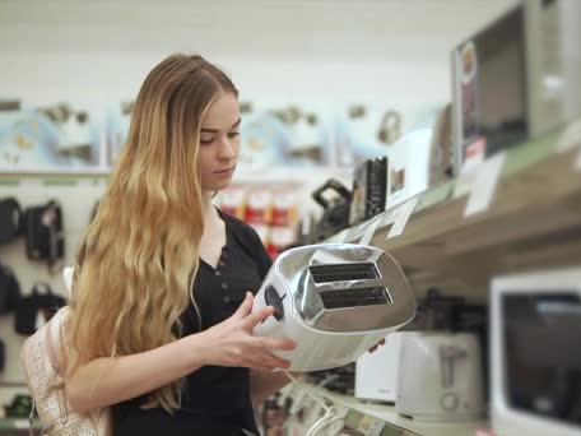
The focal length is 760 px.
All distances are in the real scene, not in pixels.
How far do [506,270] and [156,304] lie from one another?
77cm

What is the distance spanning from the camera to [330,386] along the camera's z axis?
2471mm

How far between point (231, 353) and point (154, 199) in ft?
1.27

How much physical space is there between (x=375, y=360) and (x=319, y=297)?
85 cm

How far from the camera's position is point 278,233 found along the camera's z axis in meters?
4.67

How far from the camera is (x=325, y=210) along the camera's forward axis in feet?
9.60

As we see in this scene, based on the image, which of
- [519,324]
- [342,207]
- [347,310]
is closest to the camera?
[519,324]

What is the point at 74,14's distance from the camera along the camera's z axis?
4.93 m

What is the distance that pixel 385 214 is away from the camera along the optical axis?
1449 mm

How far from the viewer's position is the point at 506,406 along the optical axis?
0.71 metres

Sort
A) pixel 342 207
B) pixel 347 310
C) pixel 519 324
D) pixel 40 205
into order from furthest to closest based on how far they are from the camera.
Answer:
pixel 40 205
pixel 342 207
pixel 347 310
pixel 519 324

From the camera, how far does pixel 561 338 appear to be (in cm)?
63

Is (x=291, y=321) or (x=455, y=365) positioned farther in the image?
(x=455, y=365)

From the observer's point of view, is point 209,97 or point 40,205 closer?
point 209,97

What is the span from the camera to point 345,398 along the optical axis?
2.13m

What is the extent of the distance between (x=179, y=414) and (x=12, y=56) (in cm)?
405

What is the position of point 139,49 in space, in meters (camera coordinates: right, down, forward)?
(-0.98, -1.10, 4.99)

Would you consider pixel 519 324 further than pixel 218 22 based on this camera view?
No

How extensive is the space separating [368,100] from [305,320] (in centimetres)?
409

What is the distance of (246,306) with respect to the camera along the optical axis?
129 cm

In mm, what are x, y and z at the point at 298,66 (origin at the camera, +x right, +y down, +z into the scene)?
(56, -1011, 5100)

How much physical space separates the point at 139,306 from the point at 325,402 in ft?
2.53

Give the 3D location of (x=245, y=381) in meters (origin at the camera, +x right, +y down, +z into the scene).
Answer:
(-0.09, 0.34, 1.60)
